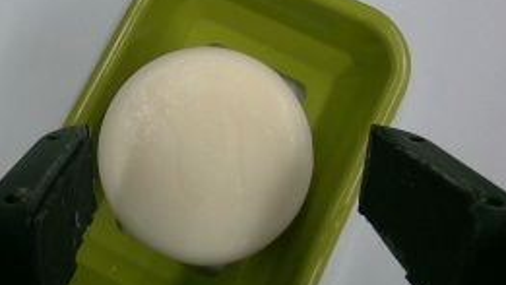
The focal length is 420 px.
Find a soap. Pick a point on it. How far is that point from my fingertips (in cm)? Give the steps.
Where the fingertips would meet: at (227, 154), depth ≈ 11.4 cm
Soap: at (204, 156), depth ≈ 12.2 cm
Forward = object depth − fingertip depth = 12.2 − 11.4 = 0.8 cm
Right of the fingertips ≈ -0.6 cm
Down from the fingertips ≈ 0.1 cm
Distance = √(forward² + right² + down²) = √(0.8² + (-0.6)² + 0.1²) = 1.0 cm
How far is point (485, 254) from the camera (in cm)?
6.7
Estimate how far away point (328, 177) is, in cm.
13.9
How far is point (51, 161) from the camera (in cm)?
7.9
